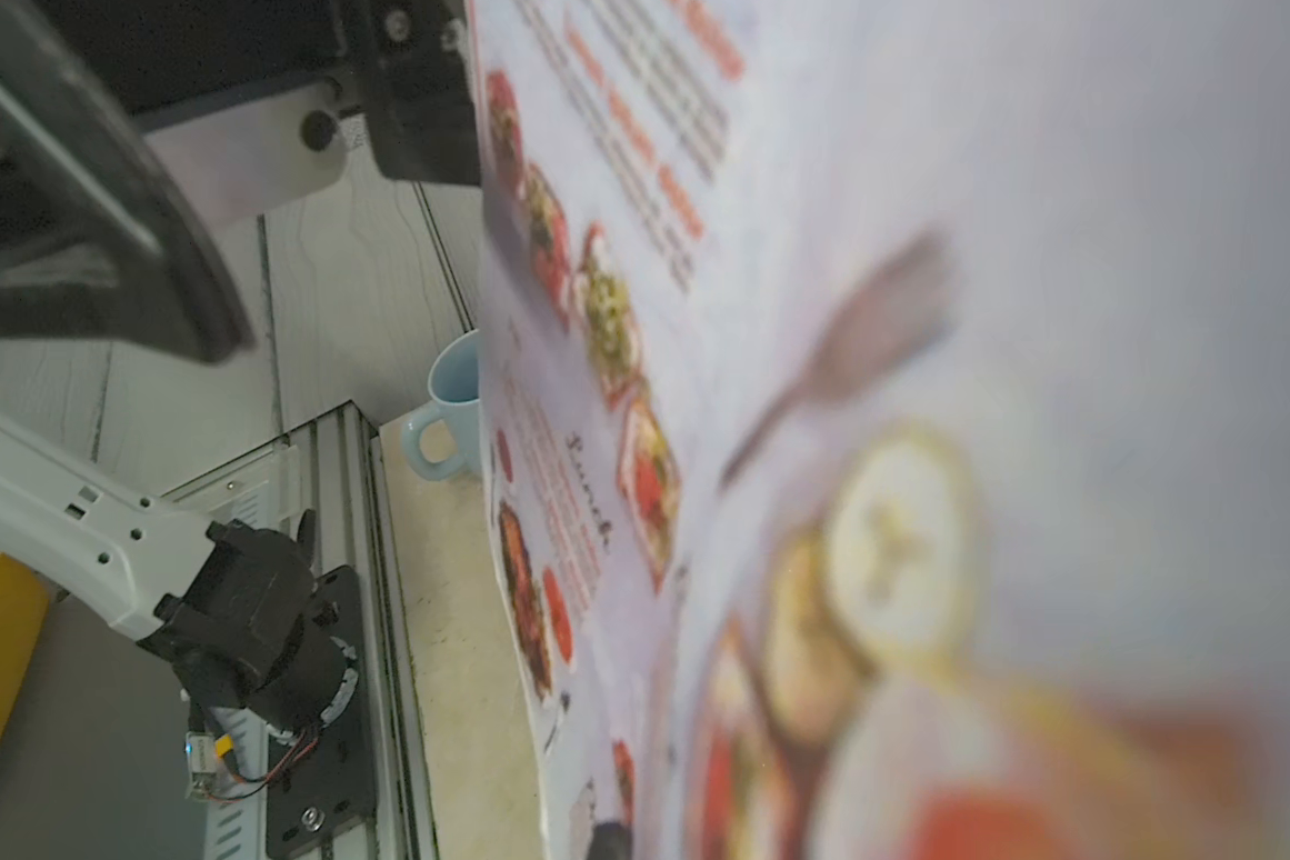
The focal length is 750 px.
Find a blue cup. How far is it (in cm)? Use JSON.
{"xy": [449, 383], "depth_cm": 59.3}
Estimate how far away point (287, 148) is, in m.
0.140
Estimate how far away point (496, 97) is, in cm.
10.3
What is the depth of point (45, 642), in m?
0.630
